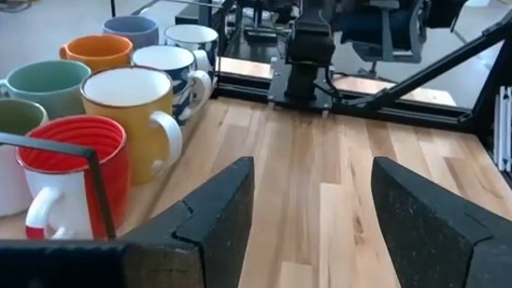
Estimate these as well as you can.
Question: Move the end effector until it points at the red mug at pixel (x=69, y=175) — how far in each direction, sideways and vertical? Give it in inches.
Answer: 7.3 inches left; 3.4 inches down.

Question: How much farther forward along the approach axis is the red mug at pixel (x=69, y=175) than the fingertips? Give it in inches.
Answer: Around 5.7 inches.

